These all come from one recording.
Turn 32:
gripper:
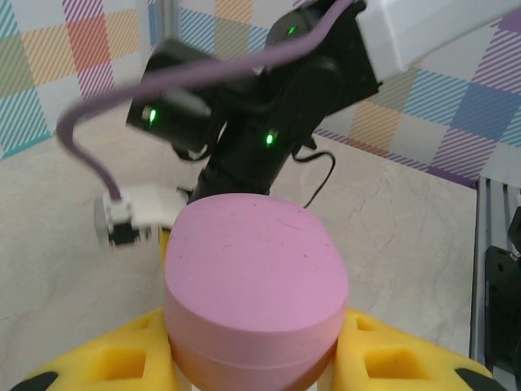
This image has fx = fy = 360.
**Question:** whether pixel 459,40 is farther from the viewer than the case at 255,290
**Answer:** yes

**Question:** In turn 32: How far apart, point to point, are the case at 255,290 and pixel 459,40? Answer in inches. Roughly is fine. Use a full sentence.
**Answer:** The 3D distance between the case at 255,290 and pixel 459,40 comes to 28 inches.

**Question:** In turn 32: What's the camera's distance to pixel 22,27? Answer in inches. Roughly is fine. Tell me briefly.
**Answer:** Measured from the camera, pixel 22,27 is 22 inches away.

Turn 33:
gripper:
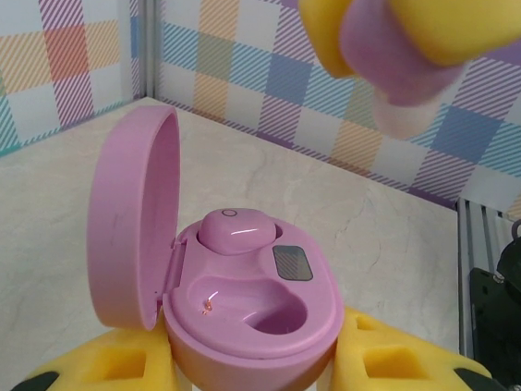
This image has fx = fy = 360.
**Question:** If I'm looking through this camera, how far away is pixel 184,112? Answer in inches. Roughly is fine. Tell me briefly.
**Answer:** The scene depth at pixel 184,112 is 32 inches.

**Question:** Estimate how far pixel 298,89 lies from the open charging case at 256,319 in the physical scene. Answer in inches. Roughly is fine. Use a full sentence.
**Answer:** Taking depth into account, the open charging case at 256,319 and pixel 298,89 are 29 inches apart.

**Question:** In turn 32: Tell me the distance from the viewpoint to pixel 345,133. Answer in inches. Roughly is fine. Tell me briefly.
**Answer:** Measured from the camera, pixel 345,133 is 31 inches away.

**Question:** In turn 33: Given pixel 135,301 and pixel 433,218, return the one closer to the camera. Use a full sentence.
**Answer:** Of pixel 135,301 and pixel 433,218, the camera is closer to pixel 135,301.

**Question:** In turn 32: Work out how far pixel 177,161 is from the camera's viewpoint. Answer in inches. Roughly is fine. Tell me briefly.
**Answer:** Looking through the camera, pixel 177,161 is about 25 inches away.

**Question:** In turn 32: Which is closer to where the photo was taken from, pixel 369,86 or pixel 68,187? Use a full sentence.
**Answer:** Between pixel 369,86 and pixel 68,187, the lens is nearest to pixel 369,86.

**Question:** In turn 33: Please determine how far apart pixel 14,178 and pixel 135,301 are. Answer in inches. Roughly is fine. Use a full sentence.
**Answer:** The real-world distance between pixel 14,178 and pixel 135,301 is approximately 23 inches.

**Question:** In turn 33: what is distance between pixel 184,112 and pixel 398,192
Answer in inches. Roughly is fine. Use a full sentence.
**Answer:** The direct distance between pixel 184,112 and pixel 398,192 works out to 19 inches.

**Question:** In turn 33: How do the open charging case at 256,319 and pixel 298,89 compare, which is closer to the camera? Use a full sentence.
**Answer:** Comparing the open charging case at 256,319 with pixel 298,89, the nearer to the camera is the open charging case at 256,319.

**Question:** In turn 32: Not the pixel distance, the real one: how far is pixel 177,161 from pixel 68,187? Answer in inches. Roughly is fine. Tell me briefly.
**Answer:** The distance from pixel 177,161 to pixel 68,187 is 7 inches.

